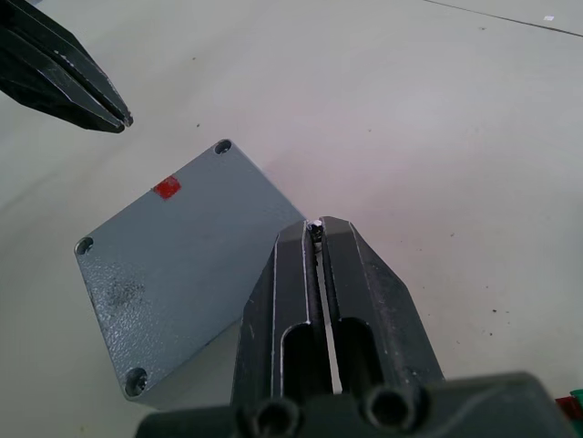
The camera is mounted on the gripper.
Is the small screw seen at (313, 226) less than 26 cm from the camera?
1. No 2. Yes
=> 2. Yes
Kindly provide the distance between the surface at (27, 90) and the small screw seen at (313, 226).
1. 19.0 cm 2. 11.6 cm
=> 2. 11.6 cm
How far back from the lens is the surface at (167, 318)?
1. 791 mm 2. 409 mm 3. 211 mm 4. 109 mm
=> 4. 109 mm
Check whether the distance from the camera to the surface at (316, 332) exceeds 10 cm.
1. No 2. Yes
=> 1. No
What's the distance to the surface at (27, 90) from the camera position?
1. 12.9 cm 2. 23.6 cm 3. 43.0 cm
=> 1. 12.9 cm
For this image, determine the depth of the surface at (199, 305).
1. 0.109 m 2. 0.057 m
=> 1. 0.109 m
